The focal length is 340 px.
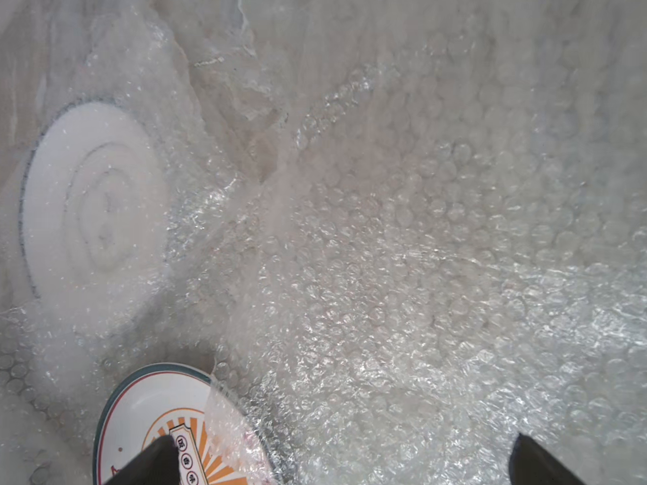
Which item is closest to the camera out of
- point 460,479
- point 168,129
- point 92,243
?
point 460,479

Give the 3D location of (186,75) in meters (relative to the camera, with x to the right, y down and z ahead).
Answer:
(-0.105, -0.119, 0.269)

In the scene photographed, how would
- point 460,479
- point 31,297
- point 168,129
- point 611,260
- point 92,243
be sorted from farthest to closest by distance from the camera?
1. point 31,297
2. point 92,243
3. point 168,129
4. point 460,479
5. point 611,260

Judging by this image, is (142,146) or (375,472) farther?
(142,146)

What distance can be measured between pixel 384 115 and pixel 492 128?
0.201 feet

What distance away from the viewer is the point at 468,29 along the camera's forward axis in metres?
0.185

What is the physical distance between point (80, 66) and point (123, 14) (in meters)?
0.064

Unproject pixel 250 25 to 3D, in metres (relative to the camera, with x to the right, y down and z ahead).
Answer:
(-0.051, -0.143, 0.245)

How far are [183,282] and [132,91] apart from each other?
156 millimetres

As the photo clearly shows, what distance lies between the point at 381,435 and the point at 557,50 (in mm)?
222

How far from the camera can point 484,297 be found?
0.181 metres

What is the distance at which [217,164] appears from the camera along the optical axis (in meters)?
0.255

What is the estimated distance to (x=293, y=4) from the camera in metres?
0.231

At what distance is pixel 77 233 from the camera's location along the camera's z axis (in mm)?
317

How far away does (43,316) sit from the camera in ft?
1.107

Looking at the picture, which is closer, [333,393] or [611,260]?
[611,260]

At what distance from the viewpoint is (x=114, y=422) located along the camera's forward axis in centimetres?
29.6

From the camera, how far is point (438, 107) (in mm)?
190

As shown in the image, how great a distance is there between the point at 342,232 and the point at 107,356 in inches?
9.29

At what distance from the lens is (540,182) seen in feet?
0.554

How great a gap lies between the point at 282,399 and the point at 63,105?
0.320 metres

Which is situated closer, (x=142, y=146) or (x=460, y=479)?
(x=460, y=479)

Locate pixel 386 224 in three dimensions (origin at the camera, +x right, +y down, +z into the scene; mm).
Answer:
(39, -10, 203)
